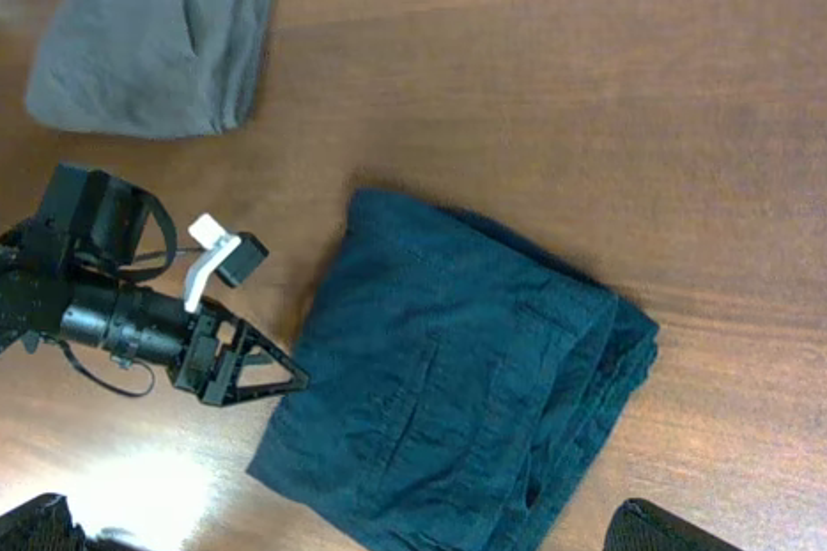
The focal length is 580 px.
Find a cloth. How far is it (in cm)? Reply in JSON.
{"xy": [473, 353], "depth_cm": 45.9}
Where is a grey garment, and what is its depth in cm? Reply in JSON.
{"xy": [146, 62], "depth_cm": 64.4}
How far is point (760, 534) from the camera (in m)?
0.392
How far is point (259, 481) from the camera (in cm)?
52.4
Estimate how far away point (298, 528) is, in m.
0.547
